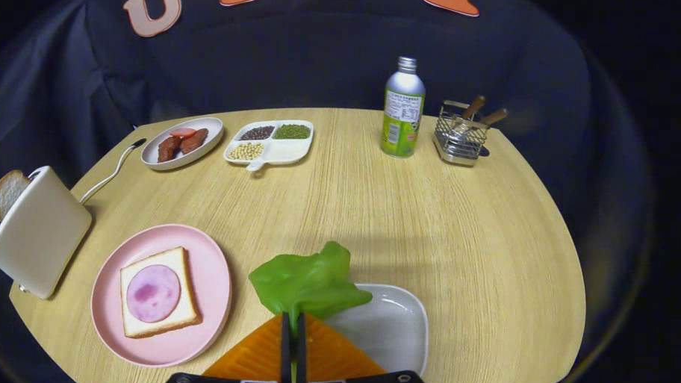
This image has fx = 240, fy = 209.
The plate seen at (205, 275) appears at a camera distance of 230 mm.
From the look of it, the tray seen at (396, 327) is 196 mm from the camera.
The camera depth at the leafy greens seen at (309, 284) is 150 mm.
Measured point to point, the leafy greens seen at (309, 284) and the tray seen at (396, 327) are 119 mm apart.
